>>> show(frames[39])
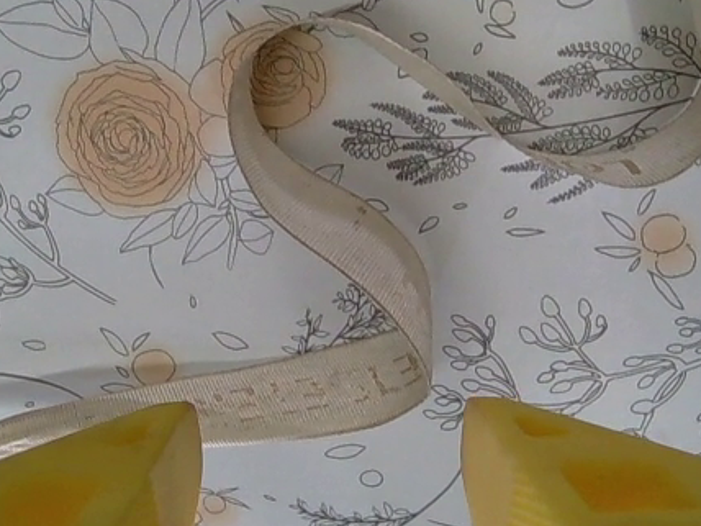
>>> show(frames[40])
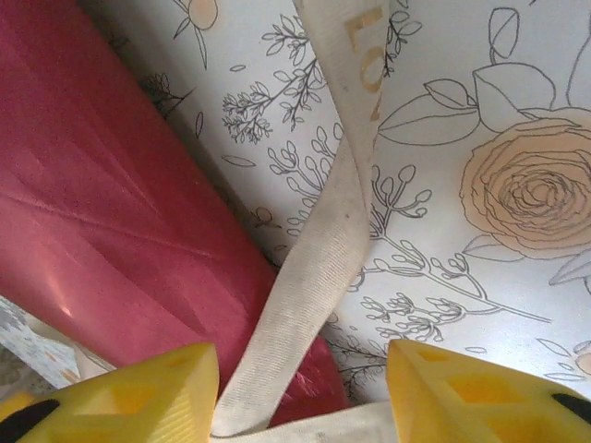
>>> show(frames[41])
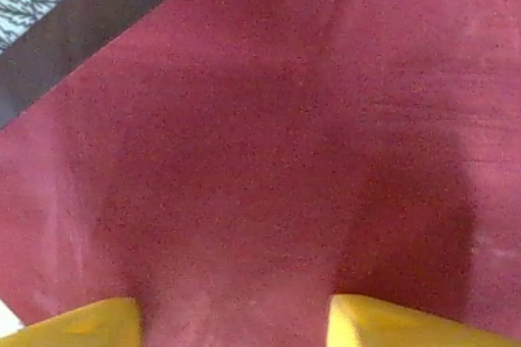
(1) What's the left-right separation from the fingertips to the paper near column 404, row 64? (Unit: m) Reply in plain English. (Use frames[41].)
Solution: For the paper near column 404, row 64: 0.025 m to the right.
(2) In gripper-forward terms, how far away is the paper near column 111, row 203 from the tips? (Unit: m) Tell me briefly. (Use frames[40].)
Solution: Approximately 0.025 m.
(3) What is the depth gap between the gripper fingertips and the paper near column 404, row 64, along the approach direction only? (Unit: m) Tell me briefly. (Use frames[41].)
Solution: Close to 0.006 m.
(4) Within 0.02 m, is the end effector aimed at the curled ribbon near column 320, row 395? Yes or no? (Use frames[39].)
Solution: no
